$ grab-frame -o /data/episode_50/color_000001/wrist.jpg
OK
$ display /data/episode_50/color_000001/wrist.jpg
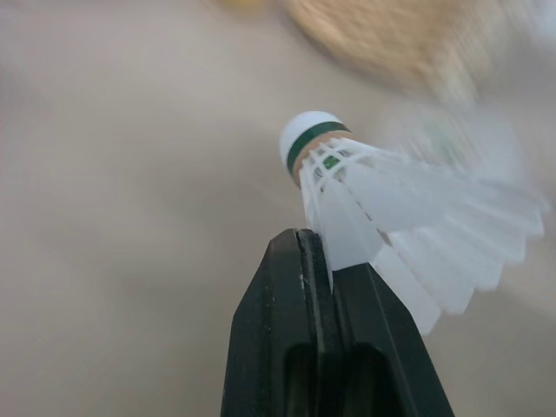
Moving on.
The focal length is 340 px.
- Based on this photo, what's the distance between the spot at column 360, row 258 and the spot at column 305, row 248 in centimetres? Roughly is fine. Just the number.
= 1
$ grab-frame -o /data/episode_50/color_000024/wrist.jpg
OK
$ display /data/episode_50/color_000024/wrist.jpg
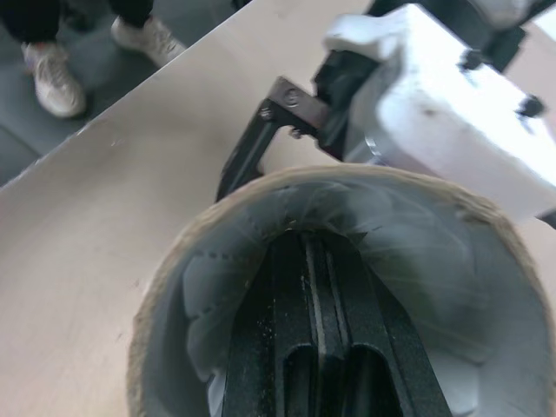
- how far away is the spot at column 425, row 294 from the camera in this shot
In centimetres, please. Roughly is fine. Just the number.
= 8
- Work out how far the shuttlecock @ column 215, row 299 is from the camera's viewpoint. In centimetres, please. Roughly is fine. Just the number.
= 8
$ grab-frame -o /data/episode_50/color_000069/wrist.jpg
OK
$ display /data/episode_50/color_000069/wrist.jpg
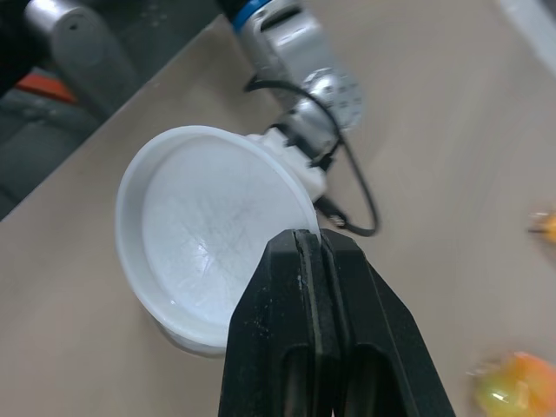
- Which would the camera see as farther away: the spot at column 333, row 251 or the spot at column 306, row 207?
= spot at column 306, row 207
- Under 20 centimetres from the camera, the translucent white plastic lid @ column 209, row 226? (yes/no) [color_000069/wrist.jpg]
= Yes
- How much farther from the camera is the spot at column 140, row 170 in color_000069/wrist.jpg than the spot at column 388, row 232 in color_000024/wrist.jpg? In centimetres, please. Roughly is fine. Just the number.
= 3
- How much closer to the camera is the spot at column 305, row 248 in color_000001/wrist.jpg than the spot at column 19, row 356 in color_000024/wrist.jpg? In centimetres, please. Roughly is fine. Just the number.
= 8
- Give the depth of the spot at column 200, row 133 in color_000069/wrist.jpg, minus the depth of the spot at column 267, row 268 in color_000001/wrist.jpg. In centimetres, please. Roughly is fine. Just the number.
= 4
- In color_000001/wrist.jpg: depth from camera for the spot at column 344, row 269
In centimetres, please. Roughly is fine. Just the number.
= 7
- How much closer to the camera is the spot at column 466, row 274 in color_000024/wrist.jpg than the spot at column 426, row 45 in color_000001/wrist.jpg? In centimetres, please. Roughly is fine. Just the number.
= 18
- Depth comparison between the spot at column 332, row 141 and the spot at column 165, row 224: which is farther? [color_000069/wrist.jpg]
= spot at column 332, row 141
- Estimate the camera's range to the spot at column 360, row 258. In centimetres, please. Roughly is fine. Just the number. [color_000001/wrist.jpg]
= 7
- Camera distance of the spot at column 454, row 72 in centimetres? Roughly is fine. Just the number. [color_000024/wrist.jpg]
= 8
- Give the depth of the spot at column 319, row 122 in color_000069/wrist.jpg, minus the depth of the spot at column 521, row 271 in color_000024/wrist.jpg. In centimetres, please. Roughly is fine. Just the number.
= 20
